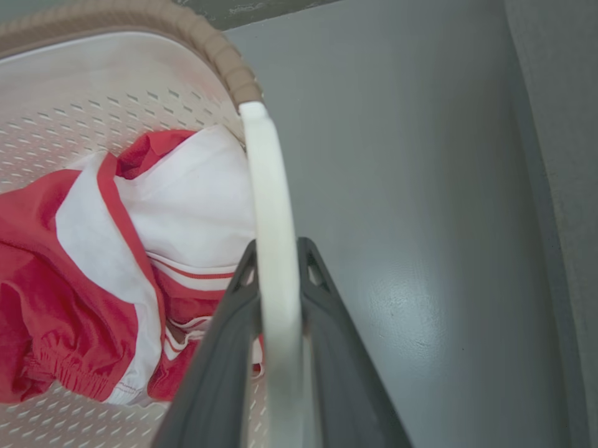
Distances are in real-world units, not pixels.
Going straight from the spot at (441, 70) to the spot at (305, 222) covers 14.7 centimeters.
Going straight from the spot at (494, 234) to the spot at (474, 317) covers 5.6 centimeters.
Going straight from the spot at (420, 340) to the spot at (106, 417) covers 22.8 centimeters.
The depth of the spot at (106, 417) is 20.4 centimeters.
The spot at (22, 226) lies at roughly 16.7 centimeters from the camera.
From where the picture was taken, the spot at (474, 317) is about 20.8 centimeters away.
